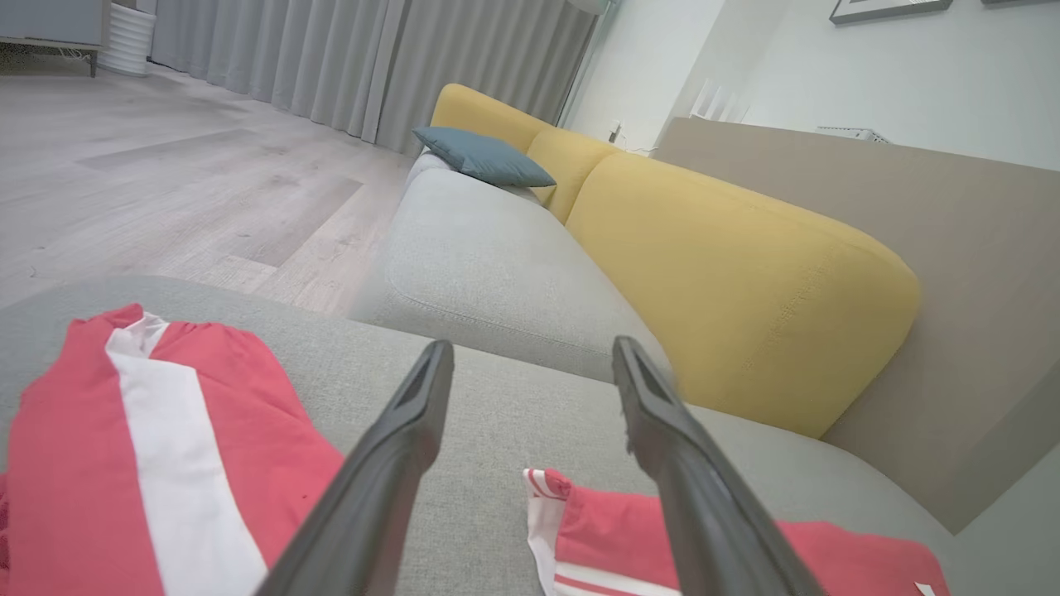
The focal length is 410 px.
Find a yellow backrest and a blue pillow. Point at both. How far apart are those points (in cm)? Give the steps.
Yellow backrest: at (774, 299), depth ~ 65.7 cm
Blue pillow: at (480, 156), depth ~ 159.3 cm
Gap across the image ~ 84.7 cm
Depth gap = 159.3 - 65.7 = 93.6 cm
Distance = sqrt(gap across the image**2 + depth gap**2) = sqrt(84.7**2 + 93.6**2) = 126.2 cm
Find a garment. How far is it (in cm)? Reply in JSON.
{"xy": [598, 539], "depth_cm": 23.2}
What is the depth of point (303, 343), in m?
0.347
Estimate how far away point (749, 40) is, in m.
1.639
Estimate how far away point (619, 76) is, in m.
2.434
